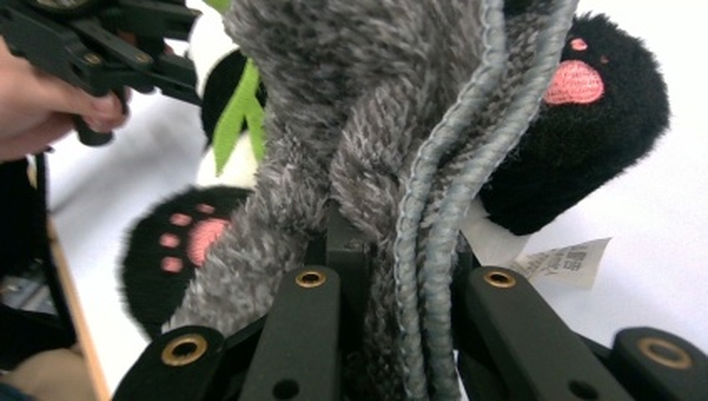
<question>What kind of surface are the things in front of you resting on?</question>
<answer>They are resting on a smooth white surface, like a tabletop.</answer>
<question>Camera distance of pixel (x=578, y=253)? Answer in a sentence.</question>
<answer>The depth is 16.3 cm.</answer>
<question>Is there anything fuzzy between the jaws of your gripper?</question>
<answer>Yes, fuzzy grey fabric.</answer>
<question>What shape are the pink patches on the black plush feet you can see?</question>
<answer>They are rounded pads arranged like a paw print.</answer>
<question>How much distance separates the camera from the white sewn-in label at (x=563, y=259)? Tell me briefly.</question>
<answer>16.6 cm.</answer>
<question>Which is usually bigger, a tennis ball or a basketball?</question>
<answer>A basketball.</answer>
